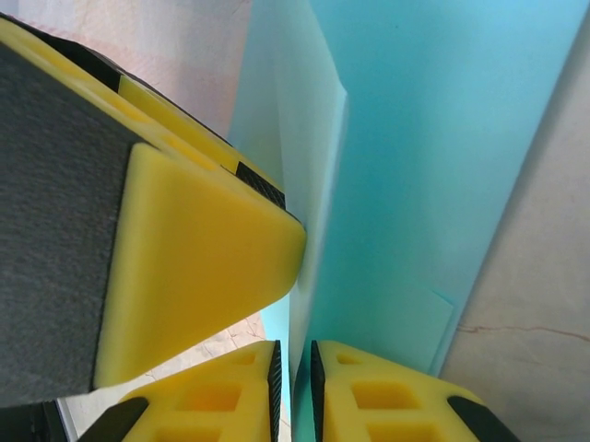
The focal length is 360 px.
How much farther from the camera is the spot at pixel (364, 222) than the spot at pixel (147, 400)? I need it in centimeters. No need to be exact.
3 cm
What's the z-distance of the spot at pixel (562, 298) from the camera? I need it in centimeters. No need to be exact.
6 cm
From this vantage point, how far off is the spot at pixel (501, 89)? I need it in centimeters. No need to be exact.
7 cm
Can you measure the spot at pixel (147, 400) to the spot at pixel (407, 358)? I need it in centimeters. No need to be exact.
6 cm
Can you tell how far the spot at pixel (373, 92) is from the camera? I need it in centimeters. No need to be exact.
9 cm
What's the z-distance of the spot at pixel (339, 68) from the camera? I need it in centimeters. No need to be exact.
9 cm
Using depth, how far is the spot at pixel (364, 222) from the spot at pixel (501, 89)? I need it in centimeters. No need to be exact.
4 cm
